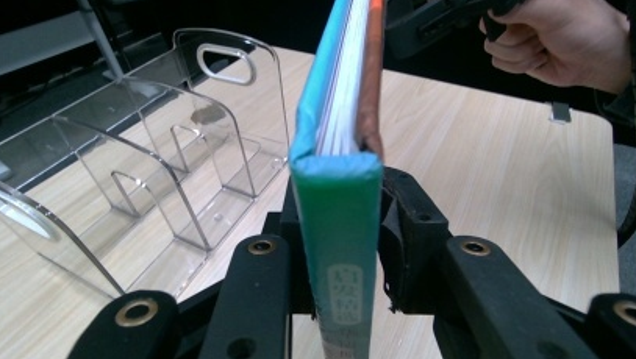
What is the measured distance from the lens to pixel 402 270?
0.08 meters

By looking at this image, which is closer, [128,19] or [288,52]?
[288,52]

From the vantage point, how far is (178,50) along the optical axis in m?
0.40

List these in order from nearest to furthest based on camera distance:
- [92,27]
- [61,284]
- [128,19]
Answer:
1. [61,284]
2. [92,27]
3. [128,19]

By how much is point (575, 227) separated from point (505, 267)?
0.35m

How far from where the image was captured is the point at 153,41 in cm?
256.0

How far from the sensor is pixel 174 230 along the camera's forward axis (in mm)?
340

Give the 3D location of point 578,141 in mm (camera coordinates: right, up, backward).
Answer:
(337, 49, -433)

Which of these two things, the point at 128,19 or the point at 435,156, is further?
the point at 128,19

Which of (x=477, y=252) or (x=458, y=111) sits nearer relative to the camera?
(x=477, y=252)

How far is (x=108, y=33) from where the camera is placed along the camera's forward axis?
6.753 feet

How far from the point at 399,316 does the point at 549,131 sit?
34.3 centimetres

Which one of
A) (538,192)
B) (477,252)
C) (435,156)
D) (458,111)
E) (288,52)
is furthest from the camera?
(288,52)

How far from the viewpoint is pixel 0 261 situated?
1.122 feet

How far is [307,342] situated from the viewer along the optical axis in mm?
270

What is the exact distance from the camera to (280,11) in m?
1.41

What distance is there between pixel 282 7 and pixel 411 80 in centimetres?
103.8

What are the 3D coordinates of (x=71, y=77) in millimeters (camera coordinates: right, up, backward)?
(-1582, 656, -2156)

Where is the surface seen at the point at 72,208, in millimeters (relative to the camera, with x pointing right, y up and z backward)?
(-285, -34, -391)

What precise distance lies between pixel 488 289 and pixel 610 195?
41.8 centimetres

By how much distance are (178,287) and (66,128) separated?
0.18 meters

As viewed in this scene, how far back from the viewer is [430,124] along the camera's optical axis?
1.552 feet

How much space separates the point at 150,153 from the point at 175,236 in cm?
12.2
